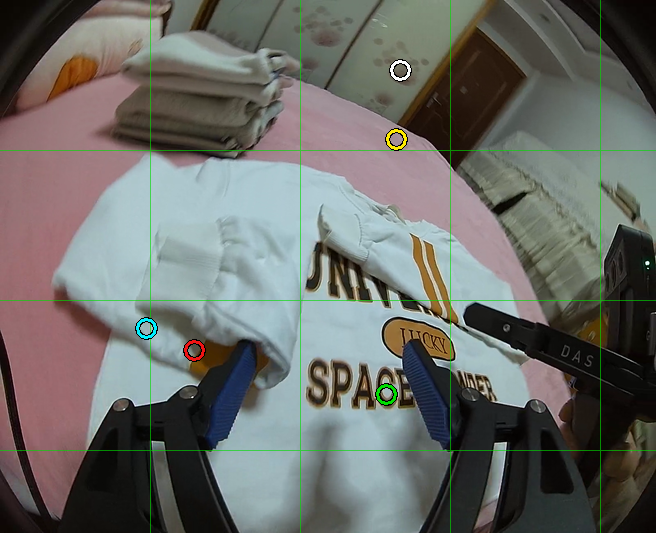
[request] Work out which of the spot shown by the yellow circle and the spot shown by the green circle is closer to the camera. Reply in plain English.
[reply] The spot shown by the green circle, it seems.
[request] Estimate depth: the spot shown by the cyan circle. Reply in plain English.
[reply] About 13 cm from the camera.
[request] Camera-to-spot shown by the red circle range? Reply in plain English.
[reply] The spot shown by the red circle sits about 14 cm away.
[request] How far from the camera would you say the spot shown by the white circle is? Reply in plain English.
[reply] It's about 151 cm away.
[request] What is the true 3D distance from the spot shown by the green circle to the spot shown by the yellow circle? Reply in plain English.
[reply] They're about 103 cm apart.
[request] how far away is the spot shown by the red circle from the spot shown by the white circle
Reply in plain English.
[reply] My estimate is 235 cm.
